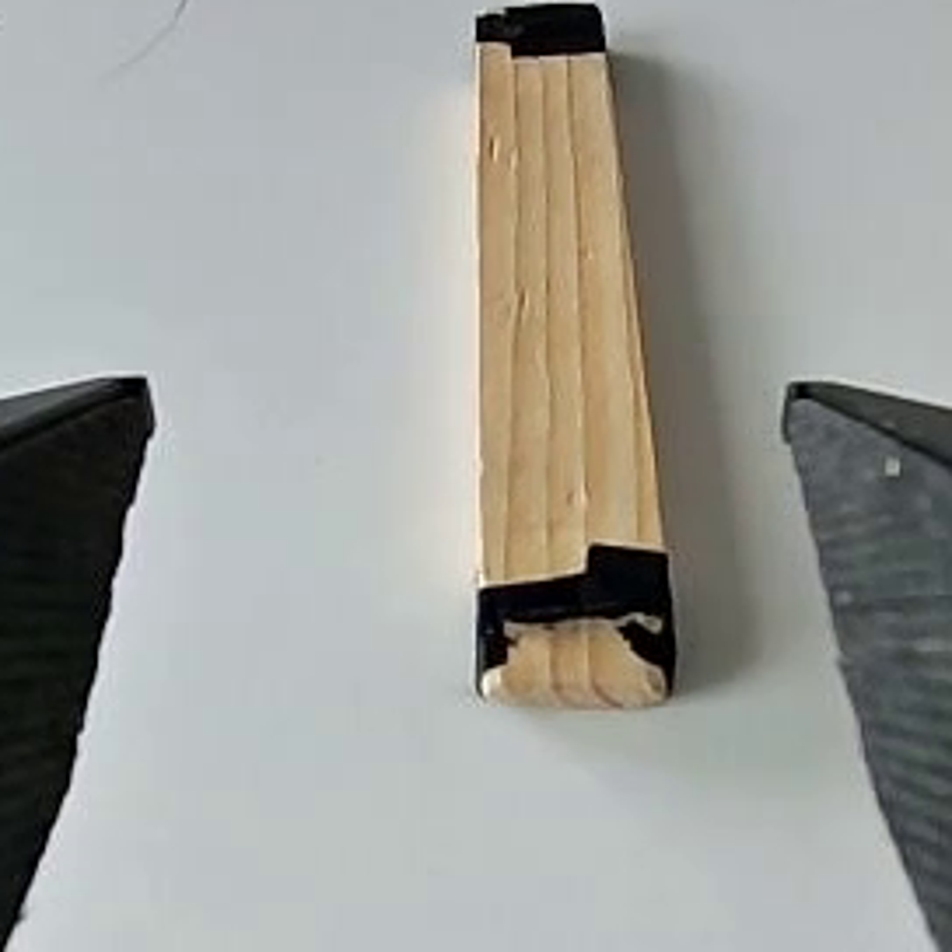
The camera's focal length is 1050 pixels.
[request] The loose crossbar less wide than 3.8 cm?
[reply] yep
